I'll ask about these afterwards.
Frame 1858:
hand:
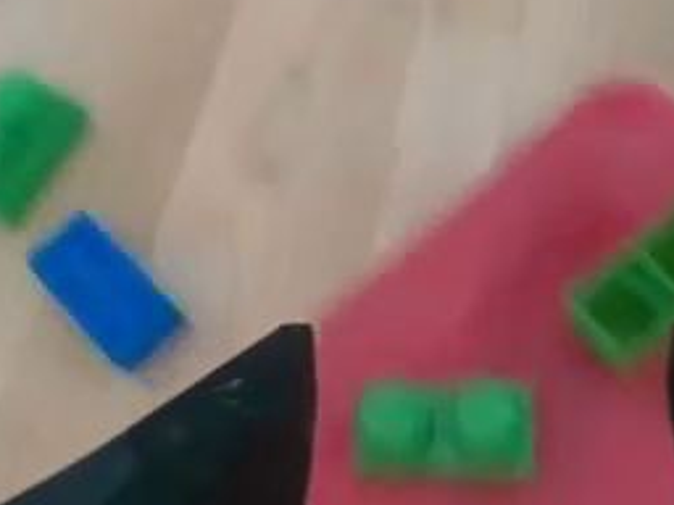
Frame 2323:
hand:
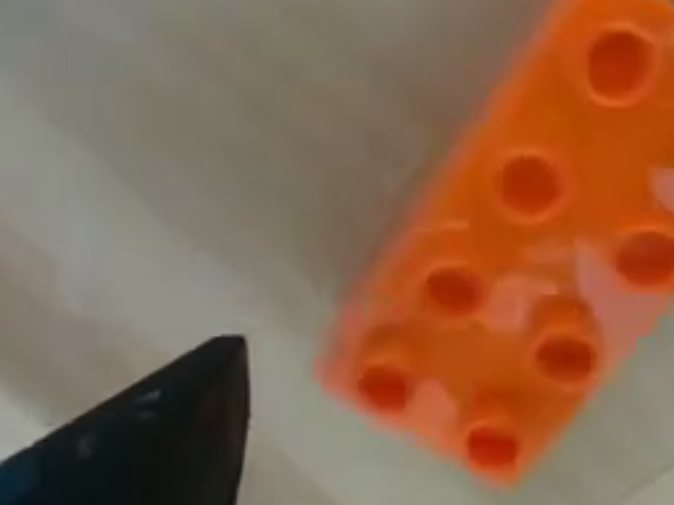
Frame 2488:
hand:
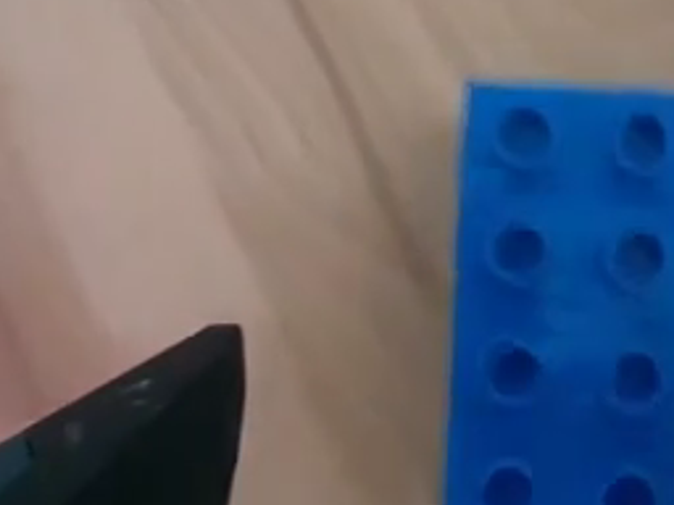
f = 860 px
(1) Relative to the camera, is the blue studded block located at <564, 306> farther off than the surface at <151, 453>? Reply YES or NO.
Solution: YES
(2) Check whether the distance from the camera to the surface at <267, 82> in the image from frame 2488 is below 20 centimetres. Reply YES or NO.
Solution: YES
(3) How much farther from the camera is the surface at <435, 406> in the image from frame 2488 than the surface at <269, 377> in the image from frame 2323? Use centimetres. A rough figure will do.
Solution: 4 centimetres
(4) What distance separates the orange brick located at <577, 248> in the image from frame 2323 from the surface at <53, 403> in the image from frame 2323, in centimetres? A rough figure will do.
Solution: about 9 centimetres
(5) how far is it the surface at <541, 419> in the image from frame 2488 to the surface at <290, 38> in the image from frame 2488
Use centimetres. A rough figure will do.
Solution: about 7 centimetres
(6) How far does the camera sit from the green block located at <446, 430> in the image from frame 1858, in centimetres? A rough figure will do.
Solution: about 28 centimetres
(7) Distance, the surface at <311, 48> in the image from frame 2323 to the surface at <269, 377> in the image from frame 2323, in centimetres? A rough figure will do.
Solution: about 5 centimetres
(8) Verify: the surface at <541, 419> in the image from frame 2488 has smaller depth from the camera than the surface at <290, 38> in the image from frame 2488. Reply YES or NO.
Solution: YES
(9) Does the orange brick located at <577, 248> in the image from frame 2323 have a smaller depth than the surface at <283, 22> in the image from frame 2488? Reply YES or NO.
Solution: YES
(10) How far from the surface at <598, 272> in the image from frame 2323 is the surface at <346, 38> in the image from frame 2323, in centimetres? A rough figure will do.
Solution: about 5 centimetres
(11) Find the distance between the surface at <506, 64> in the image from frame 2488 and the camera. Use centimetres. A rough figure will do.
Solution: about 14 centimetres
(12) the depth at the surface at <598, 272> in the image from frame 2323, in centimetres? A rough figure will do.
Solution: about 10 centimetres
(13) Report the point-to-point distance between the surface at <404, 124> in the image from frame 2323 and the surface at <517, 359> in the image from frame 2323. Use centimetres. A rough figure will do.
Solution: about 4 centimetres
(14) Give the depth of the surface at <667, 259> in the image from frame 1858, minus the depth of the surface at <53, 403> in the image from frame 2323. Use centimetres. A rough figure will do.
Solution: 14 centimetres
